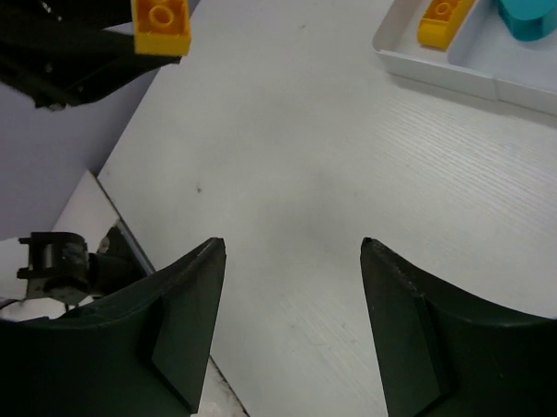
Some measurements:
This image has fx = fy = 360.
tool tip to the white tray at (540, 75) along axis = 0.201 m
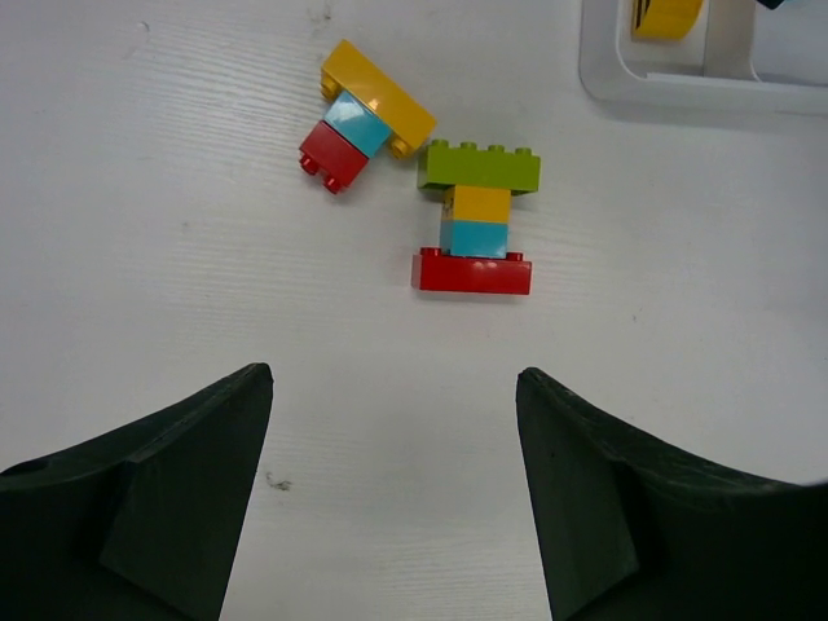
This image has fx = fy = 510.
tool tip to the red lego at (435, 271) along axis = 0.113 m
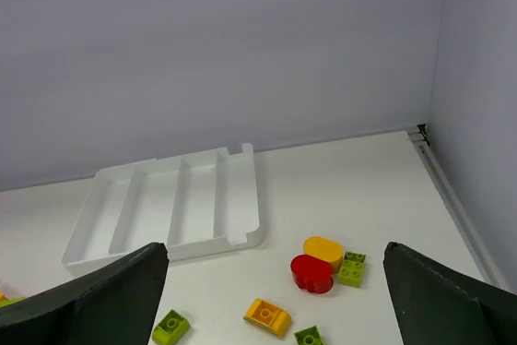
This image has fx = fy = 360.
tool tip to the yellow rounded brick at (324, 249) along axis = 0.220 m
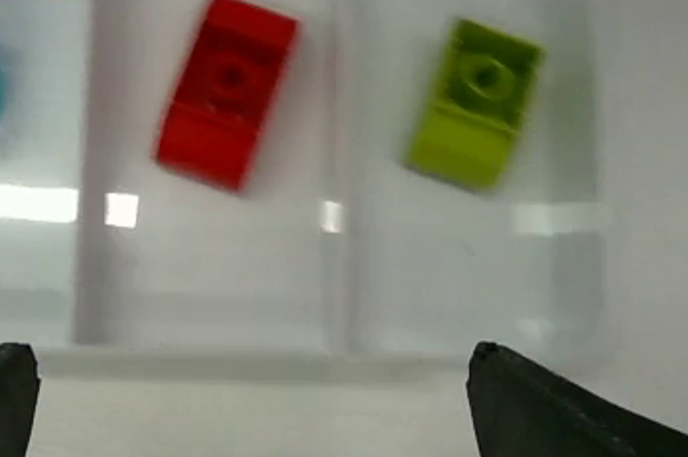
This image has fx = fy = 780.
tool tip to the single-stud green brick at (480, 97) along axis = 0.120 m
